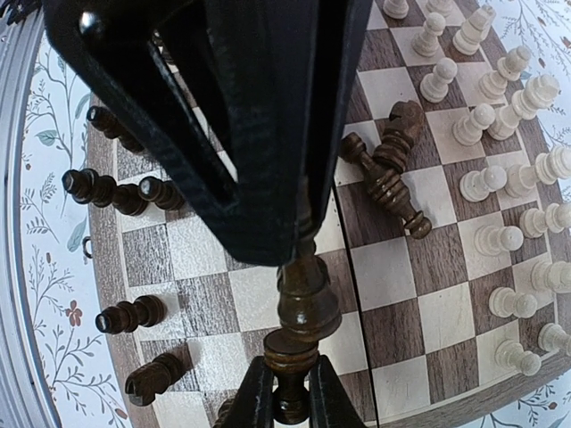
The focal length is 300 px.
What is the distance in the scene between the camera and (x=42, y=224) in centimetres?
18.8

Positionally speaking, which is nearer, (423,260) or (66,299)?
(423,260)

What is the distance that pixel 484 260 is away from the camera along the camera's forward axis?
0.13 metres

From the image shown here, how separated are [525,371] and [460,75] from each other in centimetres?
16.5

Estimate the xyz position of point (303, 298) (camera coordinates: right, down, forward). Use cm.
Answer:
(0.4, 2.2, 7.4)

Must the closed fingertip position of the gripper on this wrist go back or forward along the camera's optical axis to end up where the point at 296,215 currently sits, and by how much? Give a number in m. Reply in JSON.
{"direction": "back", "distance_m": 0.033}

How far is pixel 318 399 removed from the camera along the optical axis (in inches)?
2.60

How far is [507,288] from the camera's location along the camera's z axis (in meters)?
0.12

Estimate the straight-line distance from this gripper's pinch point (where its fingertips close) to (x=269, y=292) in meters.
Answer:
0.05

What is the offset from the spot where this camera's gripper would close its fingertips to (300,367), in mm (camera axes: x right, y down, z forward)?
(2, -8, -15)

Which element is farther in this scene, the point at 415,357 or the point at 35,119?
the point at 35,119

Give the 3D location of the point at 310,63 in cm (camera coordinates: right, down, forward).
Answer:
(0.3, -2.2, 4.2)

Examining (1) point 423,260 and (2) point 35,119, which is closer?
(1) point 423,260

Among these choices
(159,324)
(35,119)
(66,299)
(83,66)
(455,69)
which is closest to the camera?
(83,66)

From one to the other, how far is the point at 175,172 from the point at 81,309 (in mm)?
185

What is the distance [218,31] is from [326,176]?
39 millimetres

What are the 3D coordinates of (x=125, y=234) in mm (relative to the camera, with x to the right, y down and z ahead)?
(-90, 13, 153)

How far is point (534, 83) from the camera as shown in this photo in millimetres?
98

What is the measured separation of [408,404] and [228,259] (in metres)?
0.12

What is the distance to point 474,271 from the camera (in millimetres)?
133

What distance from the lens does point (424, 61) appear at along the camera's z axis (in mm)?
152

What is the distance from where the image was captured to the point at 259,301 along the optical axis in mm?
141

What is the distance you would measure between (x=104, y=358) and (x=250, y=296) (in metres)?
0.13

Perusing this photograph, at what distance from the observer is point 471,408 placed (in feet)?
0.40

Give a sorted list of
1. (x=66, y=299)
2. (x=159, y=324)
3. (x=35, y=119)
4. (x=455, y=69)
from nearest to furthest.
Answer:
(x=455, y=69) → (x=159, y=324) → (x=66, y=299) → (x=35, y=119)

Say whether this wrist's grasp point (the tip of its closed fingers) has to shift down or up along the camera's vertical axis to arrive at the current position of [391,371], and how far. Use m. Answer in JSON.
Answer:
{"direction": "down", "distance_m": 0.026}

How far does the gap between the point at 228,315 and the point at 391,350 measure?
0.08m
